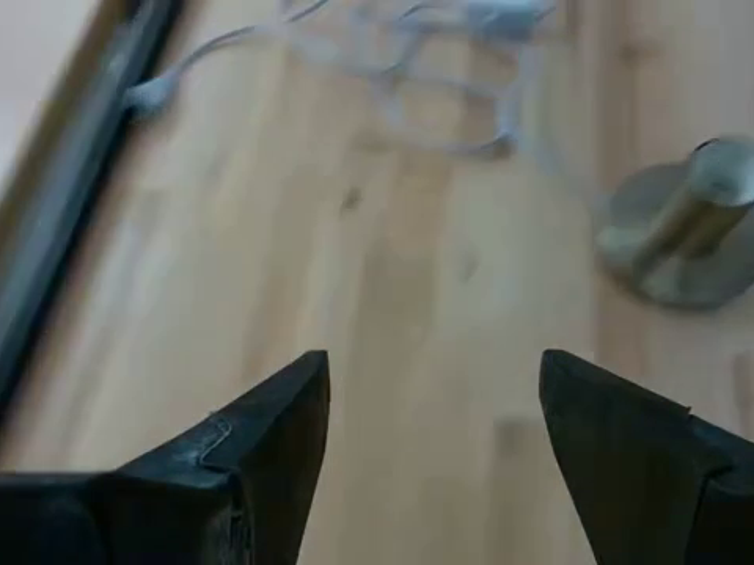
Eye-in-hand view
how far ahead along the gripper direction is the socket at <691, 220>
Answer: About 18 cm.
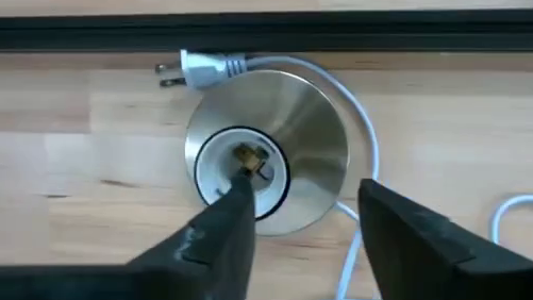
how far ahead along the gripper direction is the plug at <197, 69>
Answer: About 11 cm.
